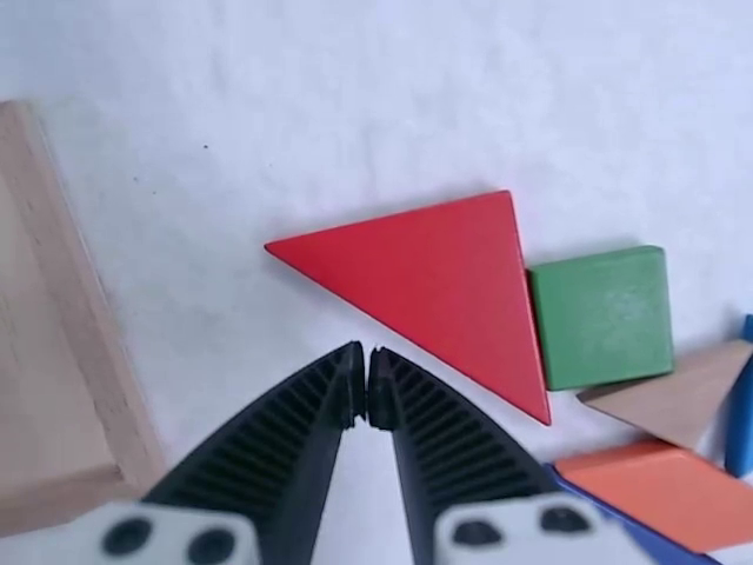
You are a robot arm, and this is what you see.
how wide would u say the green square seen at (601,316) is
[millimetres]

37 millimeters.

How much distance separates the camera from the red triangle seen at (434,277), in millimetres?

155 millimeters.

